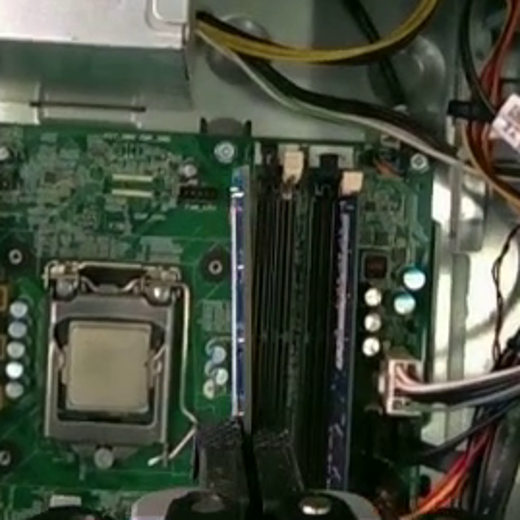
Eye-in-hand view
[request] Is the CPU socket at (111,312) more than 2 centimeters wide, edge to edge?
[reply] Yep
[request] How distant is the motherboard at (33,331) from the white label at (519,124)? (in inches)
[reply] Around 7.1 inches
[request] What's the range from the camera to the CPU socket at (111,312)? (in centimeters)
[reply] Around 28.0 centimeters
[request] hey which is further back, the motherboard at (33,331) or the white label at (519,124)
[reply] The motherboard
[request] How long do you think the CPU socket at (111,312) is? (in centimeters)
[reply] Around 6.6 centimeters
